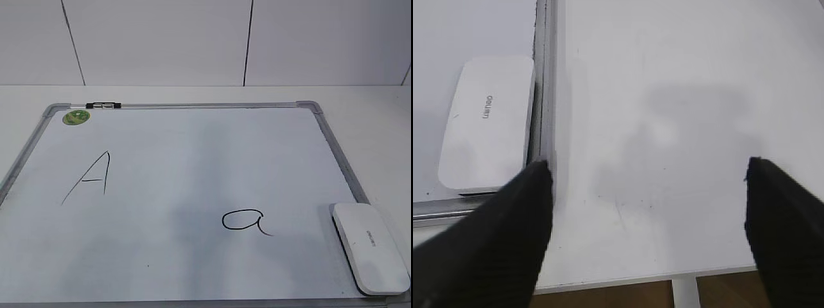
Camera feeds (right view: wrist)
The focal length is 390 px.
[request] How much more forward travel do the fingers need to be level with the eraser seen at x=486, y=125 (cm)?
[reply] 17.8 centimetres in the pointing direction.
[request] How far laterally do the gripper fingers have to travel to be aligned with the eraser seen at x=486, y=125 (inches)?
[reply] About 4.9 inches to the left.
